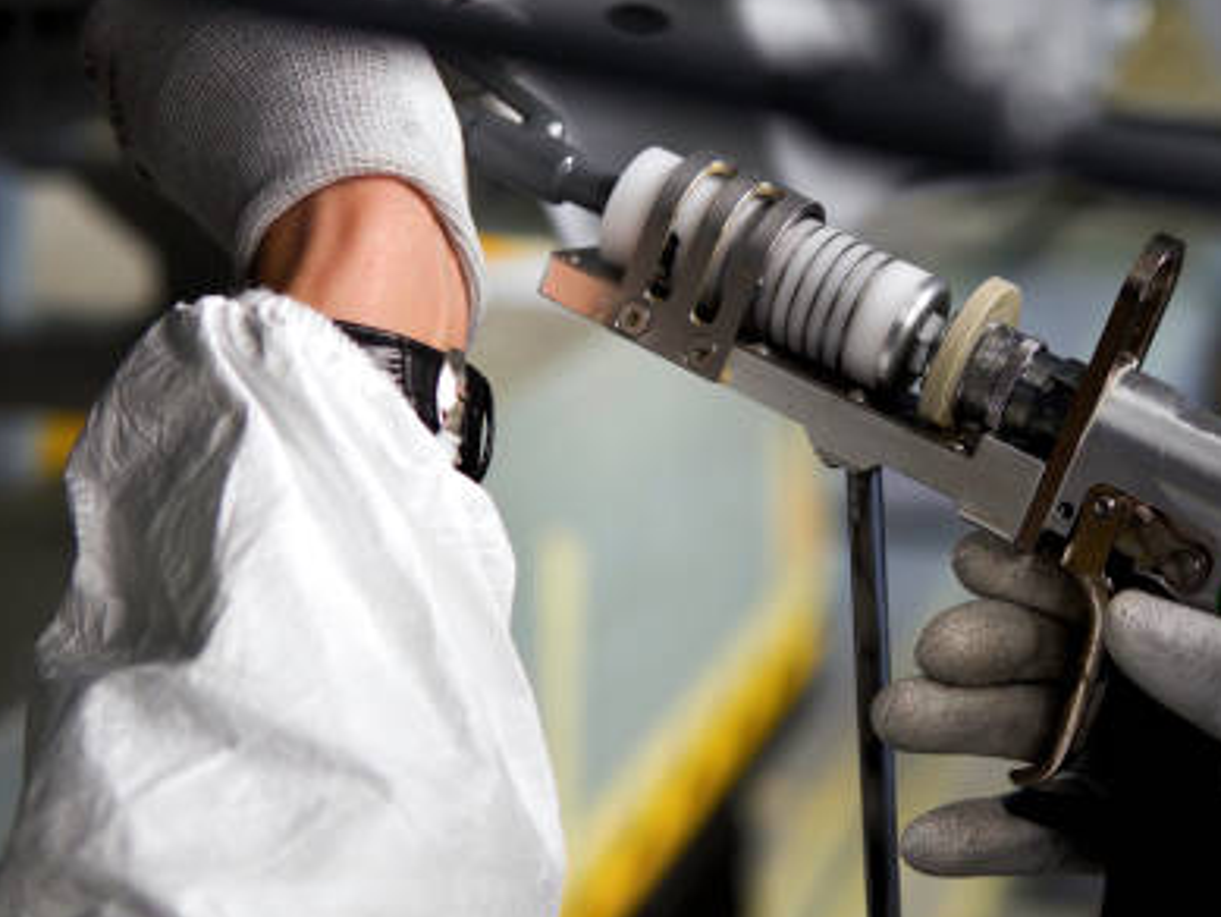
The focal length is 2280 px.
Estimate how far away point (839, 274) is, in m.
0.85
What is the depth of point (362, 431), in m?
0.82
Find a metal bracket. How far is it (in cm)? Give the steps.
Location: (1106, 362)
Opposite edges: (1018, 548), (1172, 237)
Span in the image = √((1172 − 1018)² + (548 − 237)²) = 347 px
Real span ≈ 13.0 cm
Distance = focal length × real span / span in the image = 2280 × 13.0 / 347 = 85.4 cm
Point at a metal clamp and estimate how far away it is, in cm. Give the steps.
Location: (701, 271)
Opposite edges: (657, 353), (751, 180)
Span in the image = √((751 − 657)² + (353 − 180)²) = 197 px
Real span ≈ 7.4 cm
Distance = focal length × real span / span in the image = 2280 × 7.4 / 197 = 85.6 cm
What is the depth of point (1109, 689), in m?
0.93
